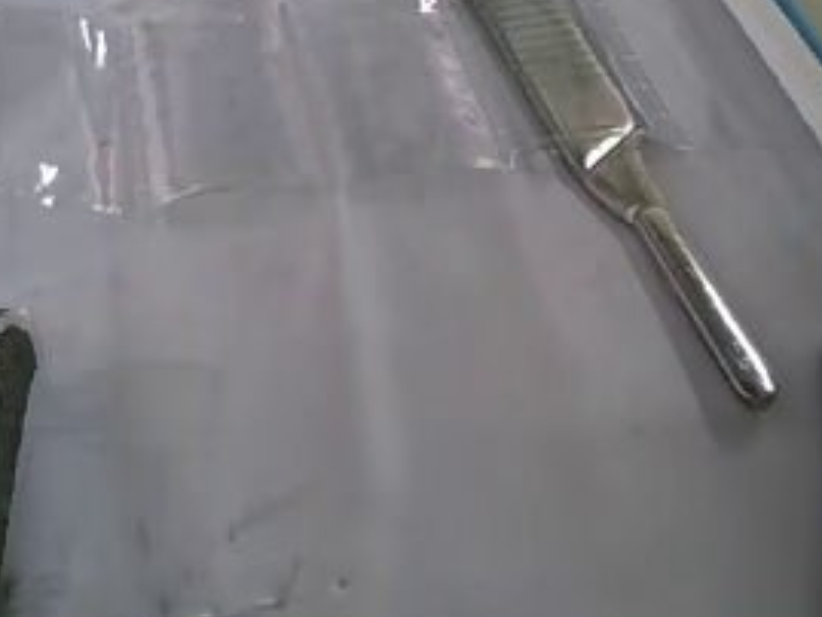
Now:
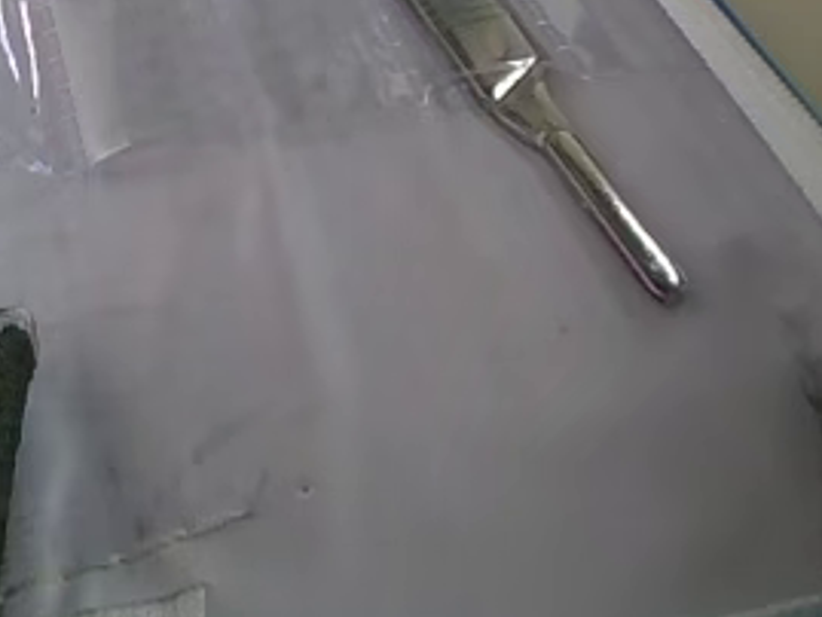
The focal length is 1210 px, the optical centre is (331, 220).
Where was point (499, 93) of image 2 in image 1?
[591, 161]
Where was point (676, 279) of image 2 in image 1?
[768, 383]
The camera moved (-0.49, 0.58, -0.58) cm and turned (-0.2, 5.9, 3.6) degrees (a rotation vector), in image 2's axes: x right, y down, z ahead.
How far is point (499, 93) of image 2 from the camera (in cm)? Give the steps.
Same point in image 1: (591, 161)
Lens distortion: small
With the camera's turn undone = (591, 161) rotated by (0.2, -5.9, -3.6) degrees = (459, 146)
Parallax in y = 146 − 93 = 53 px
Pixels from centre = 146 − 220 = -74 px
Depth = (focal length × move down − pixels from centre × move ahead) / parallax = (1210 × 0.58 − (-74) × (-0.58)) / 53 = (701.8 − 42.92) / 53 = 658.88 / 53 = 12.4 cm
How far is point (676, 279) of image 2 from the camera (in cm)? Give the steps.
Same point in image 1: (768, 383)
Lens distortion: small
With the camera's turn undone = (768, 383) rotated by (0.2, -5.9, -3.6) degrees = (640, 351)
Parallax in y = 351 − 279 = 72 px
Pixels from centre = 351 − 220 = 131 px
Depth = (focal length × move down − pixels from centre × move ahead) / parallax = (1210 × 0.58 − 131 × (-0.58)) / 72 = (701.8 − (-75.98)) / 72 = 777.78 / 72 = 10.8 cm
